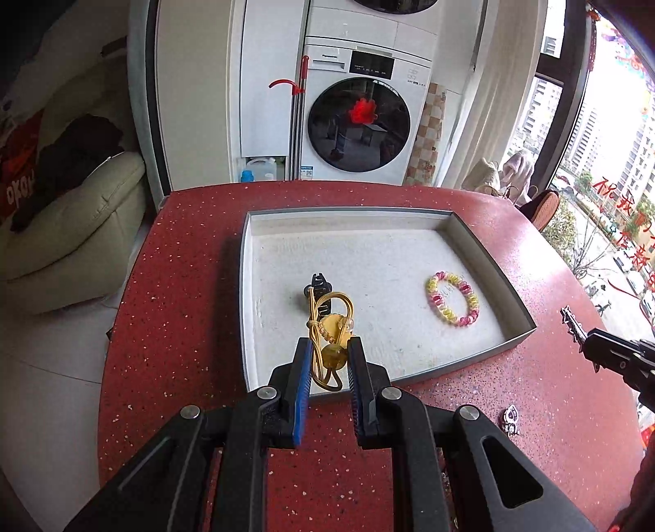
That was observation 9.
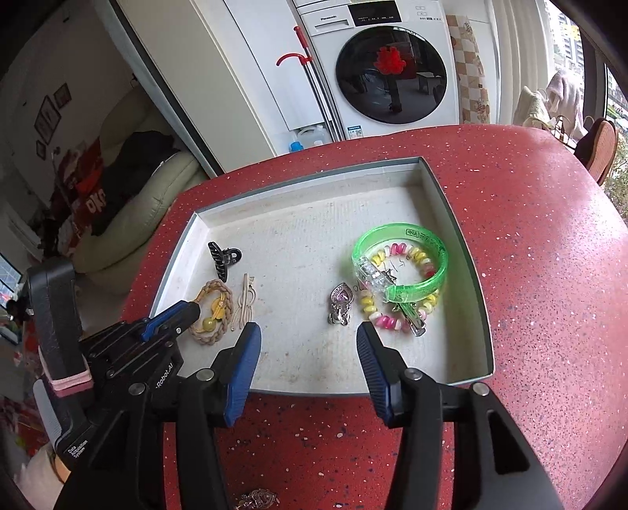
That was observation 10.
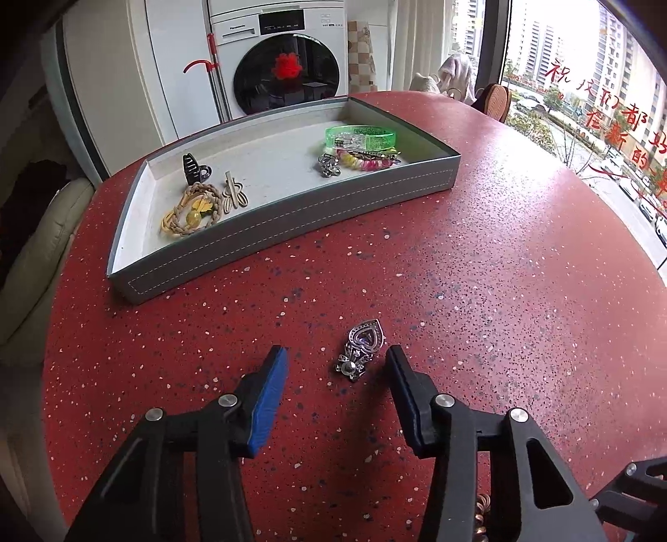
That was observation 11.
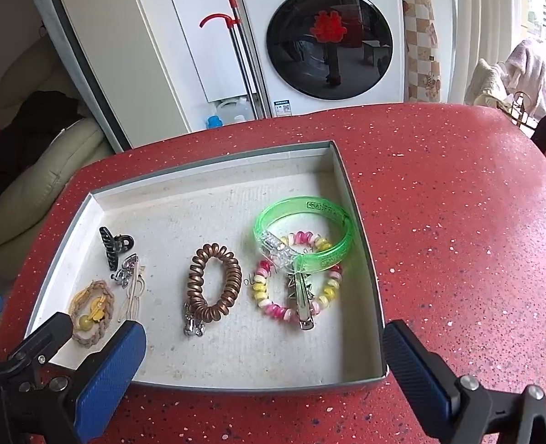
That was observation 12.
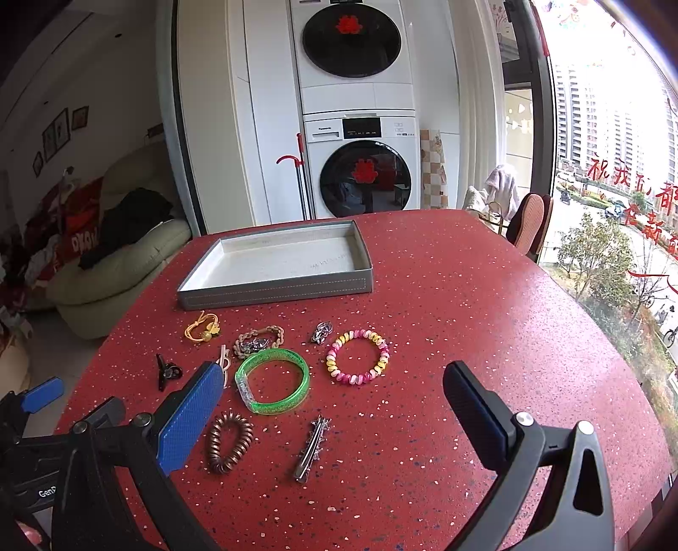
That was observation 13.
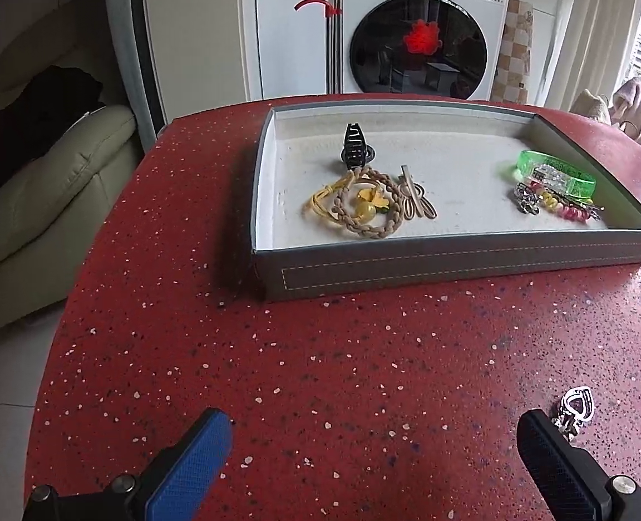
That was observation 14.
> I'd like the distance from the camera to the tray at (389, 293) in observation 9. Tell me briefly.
Around 26.1 cm.
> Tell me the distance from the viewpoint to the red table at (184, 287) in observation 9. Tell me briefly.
24.3 cm or so.
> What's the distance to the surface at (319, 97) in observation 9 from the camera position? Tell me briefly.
About 89.4 cm.
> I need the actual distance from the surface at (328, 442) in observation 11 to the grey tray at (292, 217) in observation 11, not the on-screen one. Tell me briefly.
Around 13.4 cm, point to point.
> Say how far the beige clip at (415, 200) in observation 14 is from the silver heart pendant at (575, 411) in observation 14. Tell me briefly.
Roughly 16.9 cm.
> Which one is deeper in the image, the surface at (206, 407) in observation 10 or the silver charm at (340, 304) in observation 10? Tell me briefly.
Farther: the silver charm at (340, 304) in observation 10
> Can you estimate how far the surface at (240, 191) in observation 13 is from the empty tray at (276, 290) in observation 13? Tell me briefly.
About 91.6 cm, straight-line.
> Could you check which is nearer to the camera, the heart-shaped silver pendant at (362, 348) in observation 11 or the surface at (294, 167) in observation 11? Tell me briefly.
The nearer one is the heart-shaped silver pendant at (362, 348) in observation 11.
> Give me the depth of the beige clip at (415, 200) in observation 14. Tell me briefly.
The depth is 23.2 cm.
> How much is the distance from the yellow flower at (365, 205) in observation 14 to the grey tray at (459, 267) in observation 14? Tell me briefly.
It comes to 7.4 cm.
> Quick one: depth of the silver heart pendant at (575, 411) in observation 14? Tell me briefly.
Roughly 11.5 cm from the viewpoint.
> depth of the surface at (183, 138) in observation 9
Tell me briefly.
I'd say 68.1 cm.
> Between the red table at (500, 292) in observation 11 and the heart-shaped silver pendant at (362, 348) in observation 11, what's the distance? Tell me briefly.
Around 10.5 cm.
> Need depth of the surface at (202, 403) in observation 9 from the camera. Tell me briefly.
Around 16.8 cm.
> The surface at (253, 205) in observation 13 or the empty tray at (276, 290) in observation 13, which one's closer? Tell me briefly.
the empty tray at (276, 290) in observation 13
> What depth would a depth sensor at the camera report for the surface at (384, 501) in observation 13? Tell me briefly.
About 13.9 cm from the camera.
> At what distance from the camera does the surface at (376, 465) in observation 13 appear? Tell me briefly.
The depth is 16.6 cm.
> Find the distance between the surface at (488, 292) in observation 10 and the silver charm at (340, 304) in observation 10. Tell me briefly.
Straight line: 12.2 cm.
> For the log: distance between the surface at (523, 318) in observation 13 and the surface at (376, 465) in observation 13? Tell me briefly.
approx 25.9 cm
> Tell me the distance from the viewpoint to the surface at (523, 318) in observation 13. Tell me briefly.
27.1 cm, roughly.
